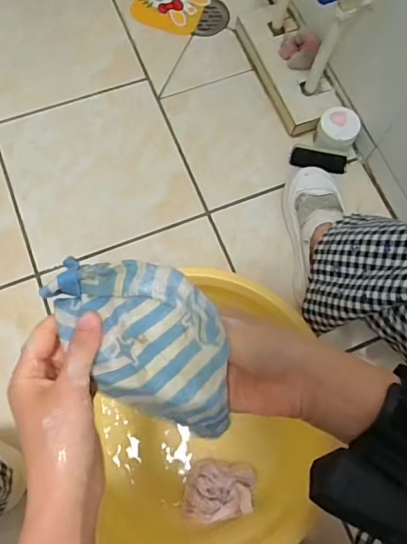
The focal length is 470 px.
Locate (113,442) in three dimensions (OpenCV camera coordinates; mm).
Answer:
(-132, 250, 707)

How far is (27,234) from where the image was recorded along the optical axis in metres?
0.81

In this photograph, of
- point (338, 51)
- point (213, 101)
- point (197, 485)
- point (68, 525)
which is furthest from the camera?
point (213, 101)

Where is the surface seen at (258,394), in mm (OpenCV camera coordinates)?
(39, 86, 334)

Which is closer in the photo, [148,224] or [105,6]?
[148,224]

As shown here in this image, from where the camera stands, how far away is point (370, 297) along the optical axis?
499 mm

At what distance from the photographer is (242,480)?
0.69 m

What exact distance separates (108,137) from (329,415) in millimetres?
701

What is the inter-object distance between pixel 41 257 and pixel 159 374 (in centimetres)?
55.3

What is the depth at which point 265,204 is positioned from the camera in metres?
0.83

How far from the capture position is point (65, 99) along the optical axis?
89.2 centimetres

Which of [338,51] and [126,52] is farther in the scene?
[126,52]

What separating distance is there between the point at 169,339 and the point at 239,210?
54.5 cm

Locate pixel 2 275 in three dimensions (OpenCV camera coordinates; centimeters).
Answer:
(-33.7, 0.5, 79.5)

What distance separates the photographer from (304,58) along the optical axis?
85.9 centimetres

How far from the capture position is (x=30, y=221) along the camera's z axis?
2.669 feet

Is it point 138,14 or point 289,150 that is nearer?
point 289,150

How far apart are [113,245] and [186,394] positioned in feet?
1.71

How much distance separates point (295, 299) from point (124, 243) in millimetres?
302

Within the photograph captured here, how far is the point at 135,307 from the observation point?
319 mm

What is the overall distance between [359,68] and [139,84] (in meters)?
0.41

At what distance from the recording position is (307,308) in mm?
639

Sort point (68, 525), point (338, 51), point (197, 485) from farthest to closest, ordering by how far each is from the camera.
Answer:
point (338, 51) → point (197, 485) → point (68, 525)
